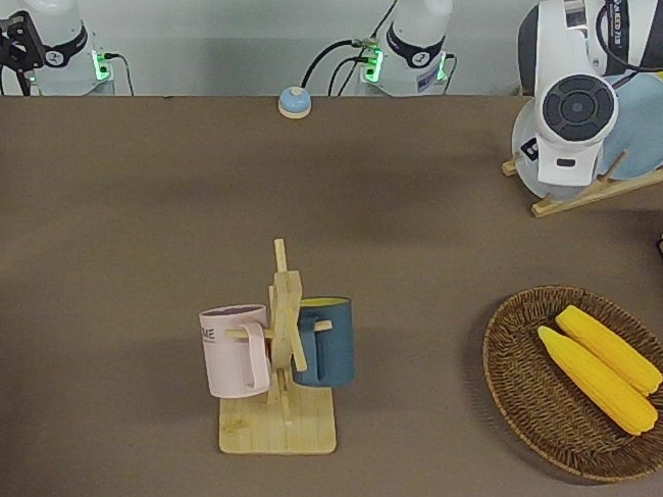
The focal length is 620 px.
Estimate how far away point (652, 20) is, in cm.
66.3
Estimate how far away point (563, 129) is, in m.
0.683
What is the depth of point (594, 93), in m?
0.662
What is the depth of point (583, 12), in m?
0.692
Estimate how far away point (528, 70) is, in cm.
72.9
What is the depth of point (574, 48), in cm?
68.4
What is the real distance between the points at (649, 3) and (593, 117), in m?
0.135
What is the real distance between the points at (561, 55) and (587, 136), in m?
0.093
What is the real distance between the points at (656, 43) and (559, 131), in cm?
13.3
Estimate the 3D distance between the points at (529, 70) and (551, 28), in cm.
5.1
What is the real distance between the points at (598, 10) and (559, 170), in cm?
21.2
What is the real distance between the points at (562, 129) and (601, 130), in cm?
3.9
